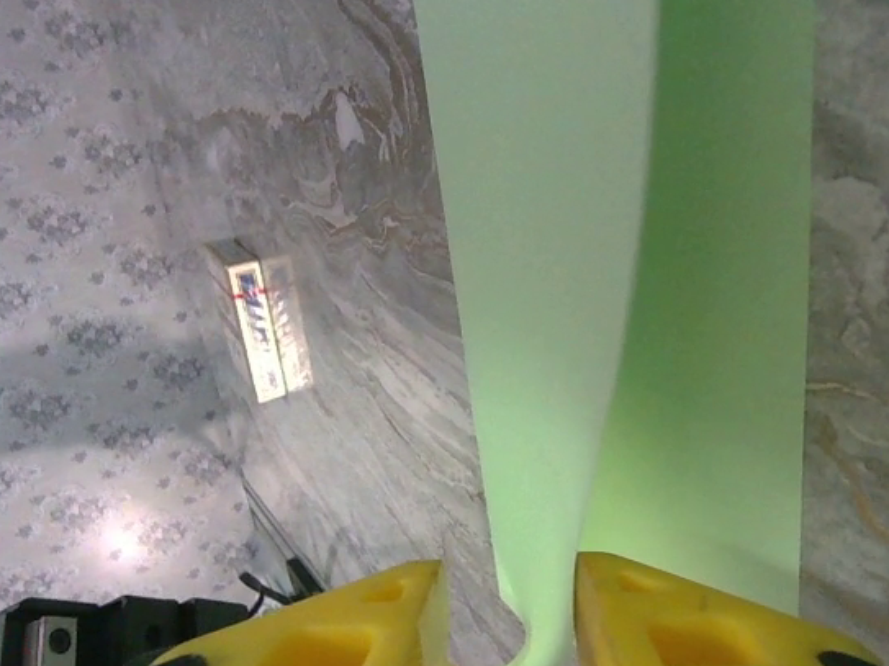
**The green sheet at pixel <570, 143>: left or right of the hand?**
right

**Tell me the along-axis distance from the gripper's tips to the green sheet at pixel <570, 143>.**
5.8 cm

